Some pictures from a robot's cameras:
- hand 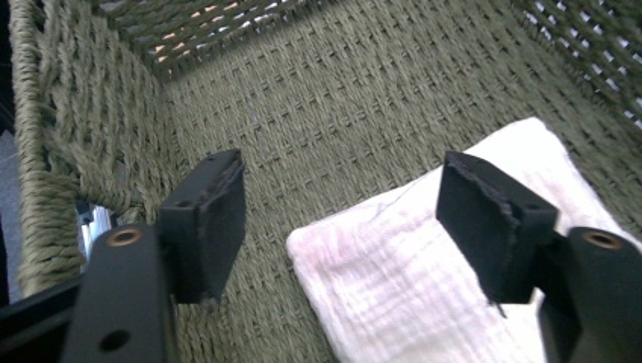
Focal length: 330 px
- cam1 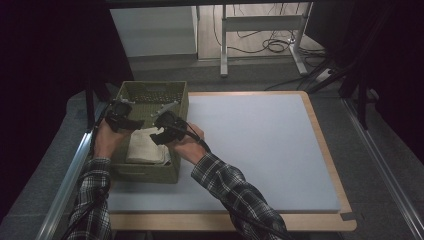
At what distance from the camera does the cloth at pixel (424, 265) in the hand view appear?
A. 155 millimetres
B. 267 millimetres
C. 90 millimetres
A
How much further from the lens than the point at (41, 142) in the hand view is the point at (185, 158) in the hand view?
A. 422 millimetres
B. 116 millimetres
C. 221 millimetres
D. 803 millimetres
B
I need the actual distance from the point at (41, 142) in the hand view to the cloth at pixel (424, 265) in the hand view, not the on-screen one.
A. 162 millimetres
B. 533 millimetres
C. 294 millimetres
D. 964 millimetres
A
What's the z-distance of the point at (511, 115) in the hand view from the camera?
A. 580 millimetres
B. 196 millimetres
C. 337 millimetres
B
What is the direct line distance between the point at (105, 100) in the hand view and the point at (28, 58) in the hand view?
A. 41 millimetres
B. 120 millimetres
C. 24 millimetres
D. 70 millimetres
A
